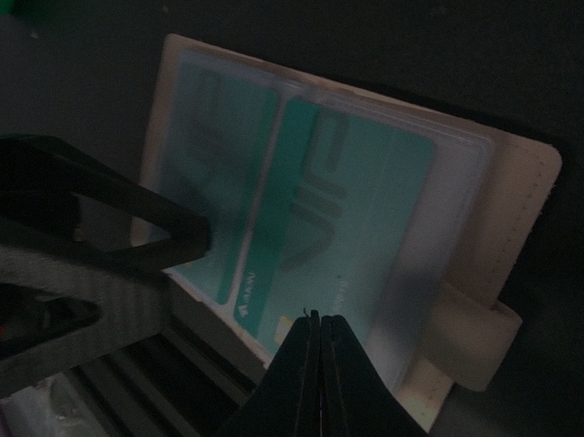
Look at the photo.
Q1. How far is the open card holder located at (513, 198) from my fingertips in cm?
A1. 5.7

